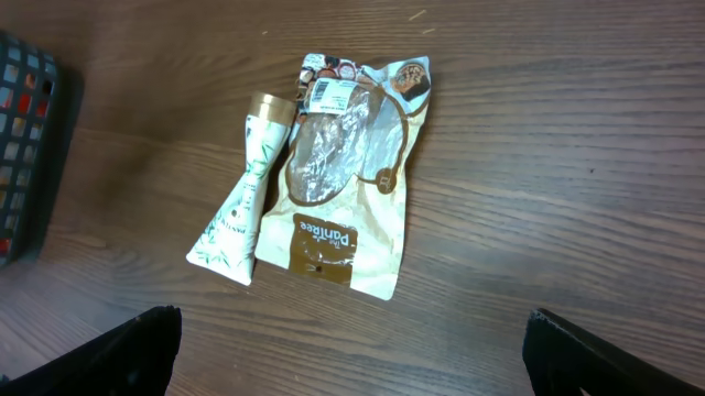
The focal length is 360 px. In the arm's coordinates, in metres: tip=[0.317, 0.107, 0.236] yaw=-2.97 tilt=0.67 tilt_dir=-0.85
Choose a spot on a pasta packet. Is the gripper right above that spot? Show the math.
Pasta packet: pixel (332, 230)
Where the gripper would land: (455, 267)
Gap right in the picture ≈ -0.113 m
Gap up in the picture ≈ 0.033 m
Picture right, in the arm's axes = (cos(yaw), sin(yaw)) = (cos(-2.97), sin(-2.97)) = (-0.985, -0.171)
Picture up, in the arm's axes = (-sin(yaw), cos(yaw)) = (0.171, -0.985)
Move = gap right · picture right + gap up · picture up = -0.113 · (-0.985, -0.171) + 0.033 · (0.171, -0.985) = (0.117, -0.013) m
New position = tip + move = (0.317, 0.107) + (0.117, -0.013) = (0.434, 0.094) m
Distance to move = √(0.117² + (-0.013)²) = 0.118 m
Lined up (within 0.02 m)? 0.118 ≥ 0.02, so no
